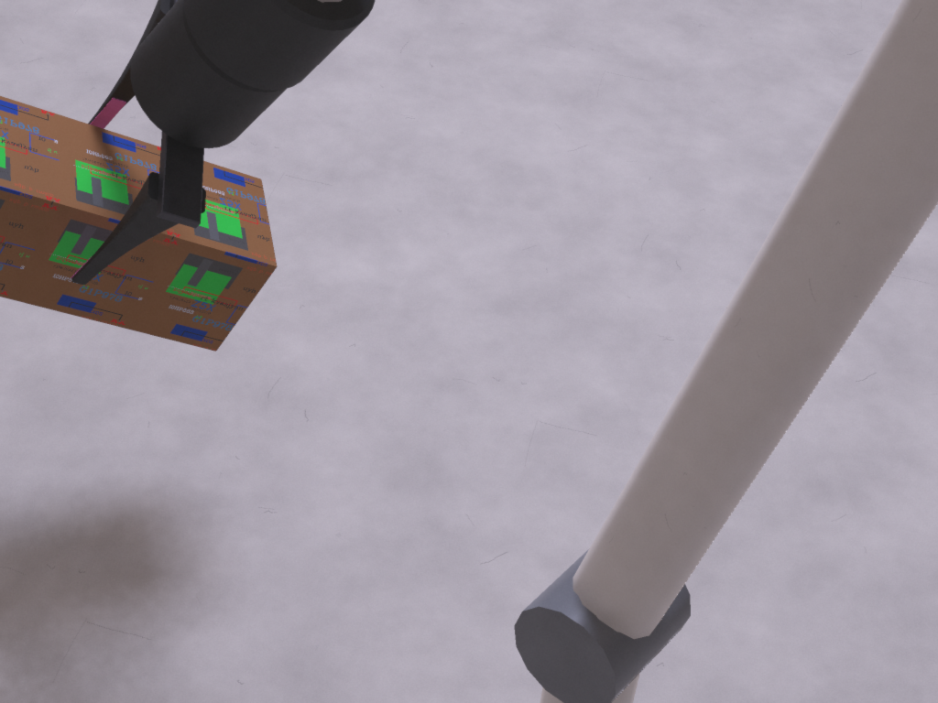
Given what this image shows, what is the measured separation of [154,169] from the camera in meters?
0.881

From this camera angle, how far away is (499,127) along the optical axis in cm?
138.8

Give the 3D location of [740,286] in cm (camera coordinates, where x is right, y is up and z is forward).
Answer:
(9.7, 2.3, 59.6)

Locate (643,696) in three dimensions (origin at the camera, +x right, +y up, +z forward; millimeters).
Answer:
(100, -197, 948)

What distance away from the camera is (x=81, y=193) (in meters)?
0.835

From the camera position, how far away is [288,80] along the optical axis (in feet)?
2.358

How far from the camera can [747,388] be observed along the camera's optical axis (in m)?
0.600

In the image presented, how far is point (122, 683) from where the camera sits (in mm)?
924

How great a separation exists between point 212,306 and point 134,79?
0.176 meters

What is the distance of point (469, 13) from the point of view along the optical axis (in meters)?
1.530

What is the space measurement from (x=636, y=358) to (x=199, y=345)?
1.215 ft

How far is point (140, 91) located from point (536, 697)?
41.2 cm

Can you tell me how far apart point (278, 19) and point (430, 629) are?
423 millimetres

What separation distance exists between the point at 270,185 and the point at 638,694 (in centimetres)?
53.9

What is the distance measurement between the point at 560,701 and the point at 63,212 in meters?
0.341

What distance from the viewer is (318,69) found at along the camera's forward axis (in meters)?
1.434

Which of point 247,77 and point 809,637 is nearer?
point 247,77

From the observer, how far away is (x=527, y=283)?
48.44 inches

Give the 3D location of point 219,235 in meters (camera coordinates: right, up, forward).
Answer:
(-0.132, 0.061, 0.875)

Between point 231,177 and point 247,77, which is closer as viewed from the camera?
point 247,77

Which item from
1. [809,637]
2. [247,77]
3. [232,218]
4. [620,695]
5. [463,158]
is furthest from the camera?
[463,158]

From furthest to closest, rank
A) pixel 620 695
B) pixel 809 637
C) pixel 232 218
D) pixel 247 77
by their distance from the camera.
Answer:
pixel 809 637 > pixel 232 218 > pixel 620 695 > pixel 247 77

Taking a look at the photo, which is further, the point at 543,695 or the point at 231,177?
the point at 231,177
